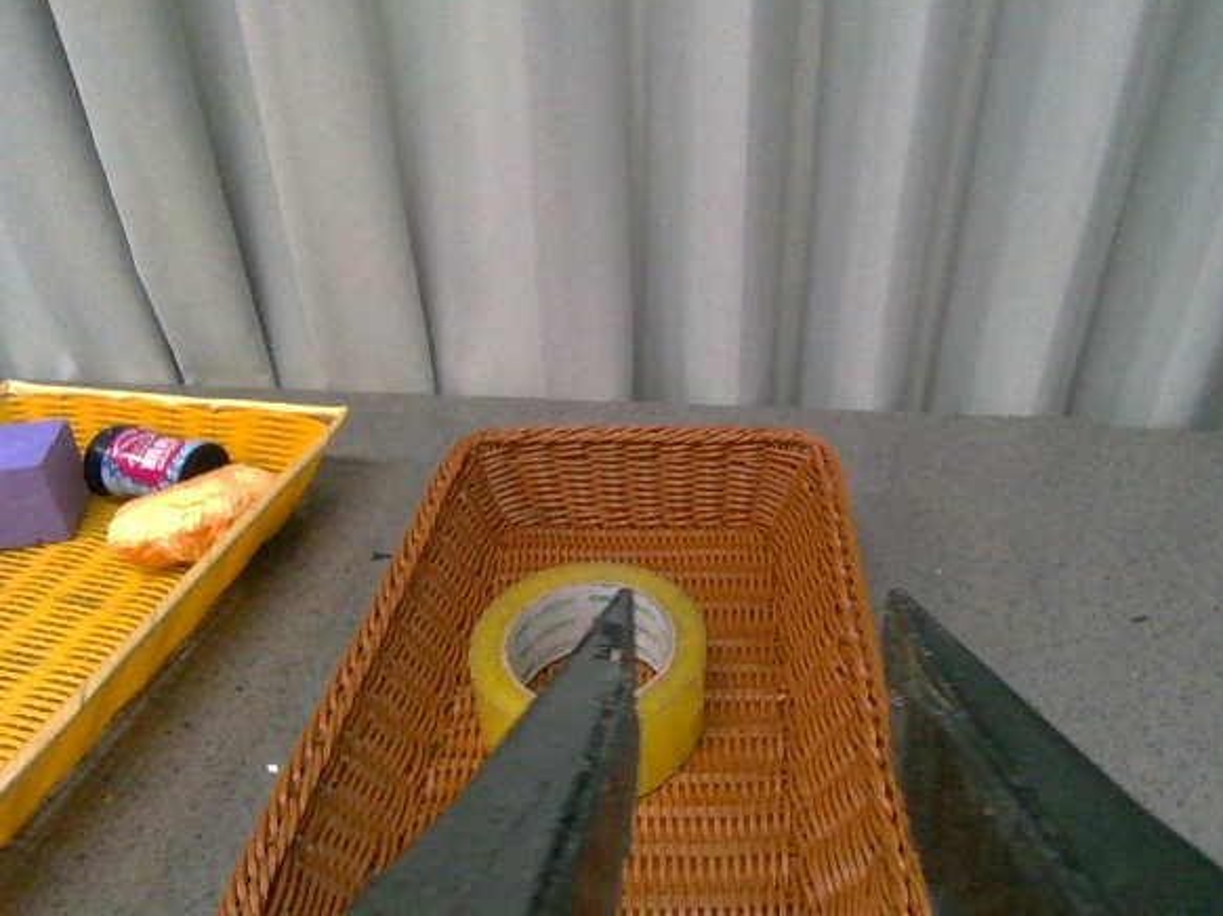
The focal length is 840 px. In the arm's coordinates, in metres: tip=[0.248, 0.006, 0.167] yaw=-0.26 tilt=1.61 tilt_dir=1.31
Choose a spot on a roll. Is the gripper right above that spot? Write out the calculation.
Roll: pixel (539, 620)
Going straight down, the gripper lands: below the image
Error right in the image: about -0.081 m
Error up in the image: about 0.241 m
Image right, in the arm's axes = (cos(yaw), sin(yaw)) = (cos(-0.26), sin(-0.26)) = (0.966, -0.257)
Image up, in the arm's axes = (-sin(yaw), cos(yaw)) = (0.257, 0.966)
Move = error right * image right + error up * image up = -0.081 * (0.966, -0.257) + 0.241 * (0.257, 0.966) = (-0.016, 0.254) m
Goal = tip + move = (0.248, 0.006) + (-0.016, 0.254) = (0.232, 0.260) m
Distance to move = sqrt((-0.016)^2 + 0.254^2) = 0.255 m
Lined up (within 0.02 m)? 0.255 >= 0.02, so no
